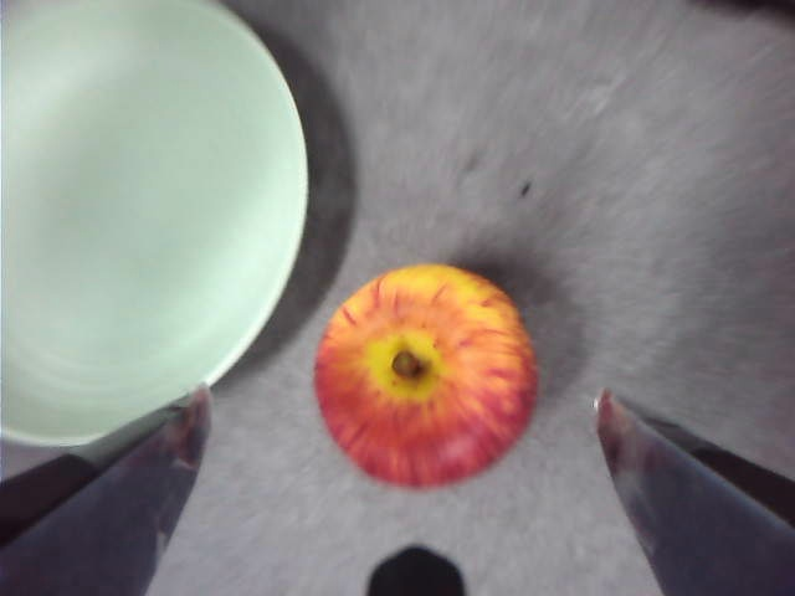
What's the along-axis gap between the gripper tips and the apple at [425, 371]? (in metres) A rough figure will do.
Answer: 0.03
